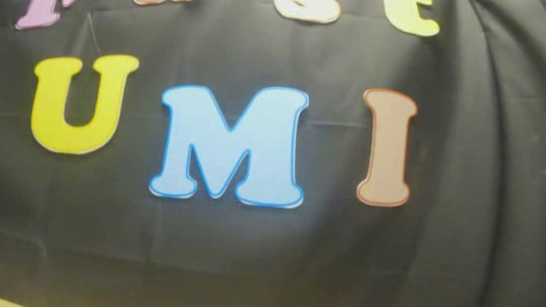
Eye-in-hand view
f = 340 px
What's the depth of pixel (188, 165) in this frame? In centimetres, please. It's 76 cm away.
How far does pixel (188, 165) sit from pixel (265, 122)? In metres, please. Straight line: 0.22 m.
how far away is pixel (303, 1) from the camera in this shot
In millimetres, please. Roughly 916 mm.
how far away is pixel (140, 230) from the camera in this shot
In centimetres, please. Its depth is about 71 cm.
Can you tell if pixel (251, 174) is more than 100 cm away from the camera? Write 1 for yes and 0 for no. 0
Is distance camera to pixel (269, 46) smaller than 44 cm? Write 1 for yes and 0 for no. 0
